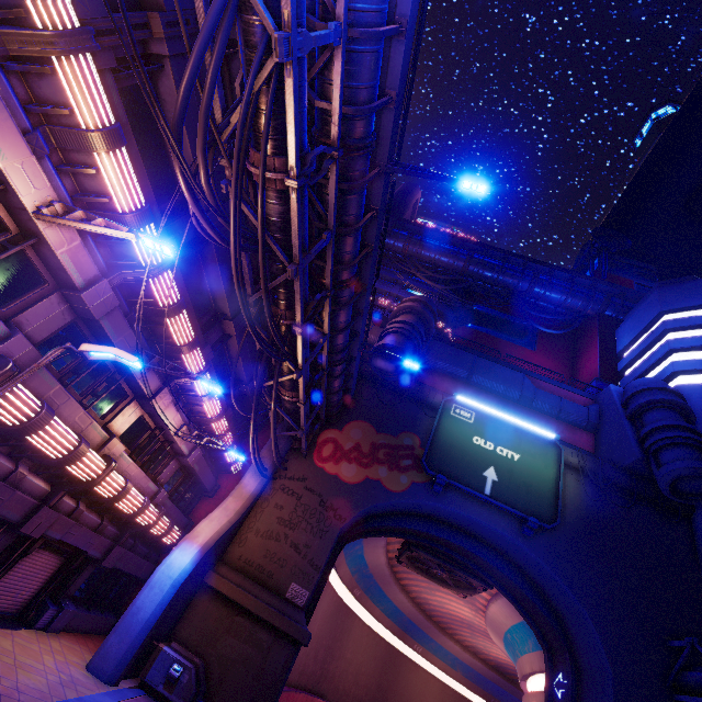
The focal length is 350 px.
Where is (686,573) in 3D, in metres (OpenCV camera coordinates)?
(17.38, 11.52, 18.20)

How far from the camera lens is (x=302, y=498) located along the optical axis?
62.2 ft

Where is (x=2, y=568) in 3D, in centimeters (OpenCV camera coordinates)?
(-991, 619, 998)

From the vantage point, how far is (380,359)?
21750 mm

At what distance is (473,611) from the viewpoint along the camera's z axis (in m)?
30.9

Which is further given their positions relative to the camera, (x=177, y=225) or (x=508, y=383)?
(x=508, y=383)

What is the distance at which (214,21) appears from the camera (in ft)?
19.6

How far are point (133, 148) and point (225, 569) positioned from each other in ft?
56.1

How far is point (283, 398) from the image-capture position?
16797mm

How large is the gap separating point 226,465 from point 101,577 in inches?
280

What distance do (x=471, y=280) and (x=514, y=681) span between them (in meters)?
50.1

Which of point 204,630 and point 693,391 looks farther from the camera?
point 693,391

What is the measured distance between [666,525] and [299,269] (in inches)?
968

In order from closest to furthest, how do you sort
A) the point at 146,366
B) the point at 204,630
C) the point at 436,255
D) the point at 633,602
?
the point at 146,366
the point at 204,630
the point at 633,602
the point at 436,255

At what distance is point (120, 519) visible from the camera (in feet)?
47.3

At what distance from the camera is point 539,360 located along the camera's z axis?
41.5 metres

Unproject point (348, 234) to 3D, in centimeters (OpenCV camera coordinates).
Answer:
(-10, -406, 1221)

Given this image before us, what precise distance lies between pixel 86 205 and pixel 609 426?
30136 mm

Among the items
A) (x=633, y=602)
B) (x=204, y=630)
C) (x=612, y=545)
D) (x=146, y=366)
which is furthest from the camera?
(x=612, y=545)

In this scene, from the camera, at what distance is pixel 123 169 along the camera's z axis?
26.8 ft

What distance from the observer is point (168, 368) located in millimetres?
11102

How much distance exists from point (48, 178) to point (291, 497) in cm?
1660

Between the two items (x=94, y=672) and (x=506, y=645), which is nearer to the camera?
(x=94, y=672)
